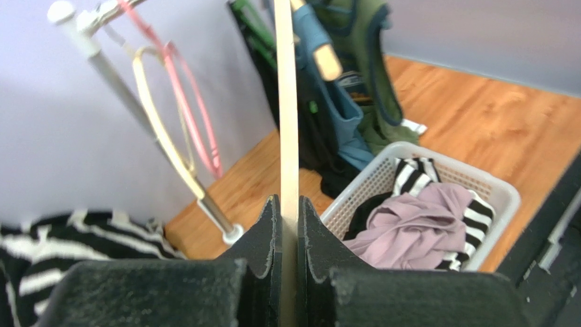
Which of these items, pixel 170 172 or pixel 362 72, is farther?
pixel 170 172

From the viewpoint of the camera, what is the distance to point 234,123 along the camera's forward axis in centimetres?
90.6

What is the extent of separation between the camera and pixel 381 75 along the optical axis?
60.6 cm

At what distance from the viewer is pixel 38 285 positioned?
53.2 centimetres

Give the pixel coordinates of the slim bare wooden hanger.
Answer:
[288, 133]

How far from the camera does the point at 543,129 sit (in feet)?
2.268

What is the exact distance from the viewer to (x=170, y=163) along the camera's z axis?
2.710 feet

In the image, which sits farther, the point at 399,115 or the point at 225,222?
the point at 225,222

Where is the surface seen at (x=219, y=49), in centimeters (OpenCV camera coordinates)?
(-18.0, -29.1, 77.9)

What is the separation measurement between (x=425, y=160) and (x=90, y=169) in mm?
744

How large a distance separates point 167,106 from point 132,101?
28.9 cm

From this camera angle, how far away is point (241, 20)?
23.57 inches

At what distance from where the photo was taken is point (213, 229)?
2.705 feet

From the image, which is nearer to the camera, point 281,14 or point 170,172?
point 281,14

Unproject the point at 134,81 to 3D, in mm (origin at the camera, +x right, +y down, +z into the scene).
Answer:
(-352, -184, 687)

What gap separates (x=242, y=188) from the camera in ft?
2.903

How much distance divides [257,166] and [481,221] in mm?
592

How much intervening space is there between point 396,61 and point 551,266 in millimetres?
734
